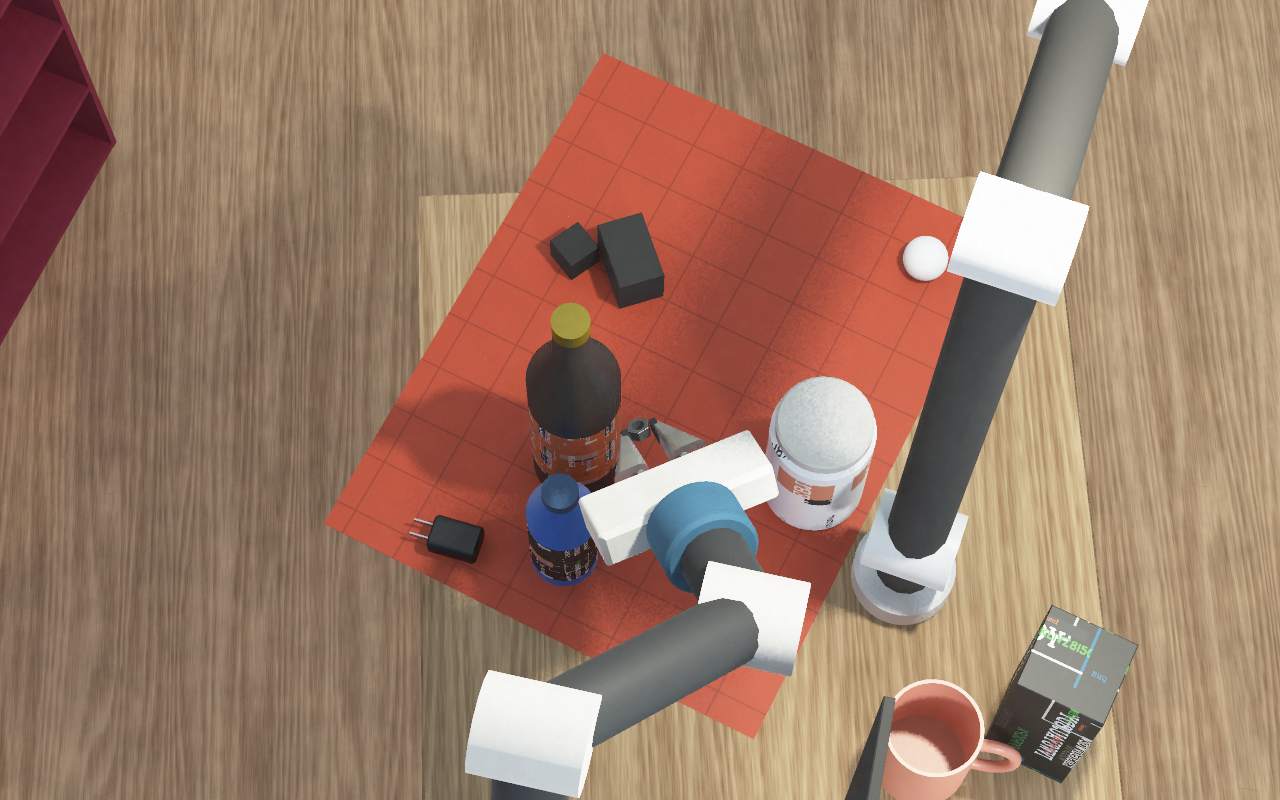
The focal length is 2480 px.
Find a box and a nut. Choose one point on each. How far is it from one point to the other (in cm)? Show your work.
Box: pixel (630, 260), depth ≈ 216.5 cm
Nut: pixel (635, 431), depth ≈ 185.1 cm
Difference in the image plane ≈ 14.5 cm
Depth difference = 216.5 - 185.1 = 31.4 cm
Distance = sqrt(difference in the image plane^2 + depth difference^2) = sqrt(14.5^2 + 31.4^2) = 34.6 cm
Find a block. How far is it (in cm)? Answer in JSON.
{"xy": [574, 250], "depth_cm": 218.5}
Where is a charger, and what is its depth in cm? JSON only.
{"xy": [453, 538], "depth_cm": 209.3}
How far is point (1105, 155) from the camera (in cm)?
322.3
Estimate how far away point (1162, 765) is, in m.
2.927
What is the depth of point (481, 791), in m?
2.039
